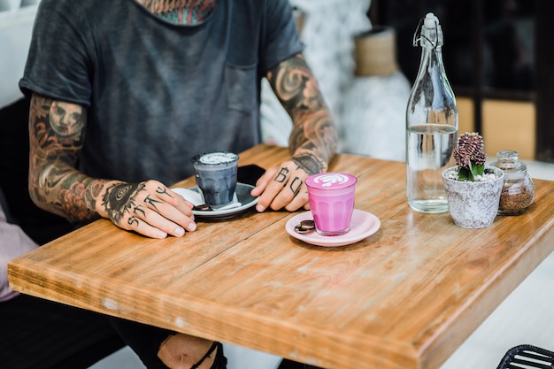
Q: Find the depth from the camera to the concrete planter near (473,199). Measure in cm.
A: roughly 178.5 cm
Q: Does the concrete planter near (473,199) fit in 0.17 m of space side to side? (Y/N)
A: Y
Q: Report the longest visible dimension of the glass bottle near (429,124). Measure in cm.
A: roughly 31.6 cm
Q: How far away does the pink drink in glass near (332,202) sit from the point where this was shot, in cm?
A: roughly 177.6 cm
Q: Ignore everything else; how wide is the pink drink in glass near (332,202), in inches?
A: roughly 2.6 in
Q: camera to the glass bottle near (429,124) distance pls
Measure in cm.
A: roughly 191.9 cm
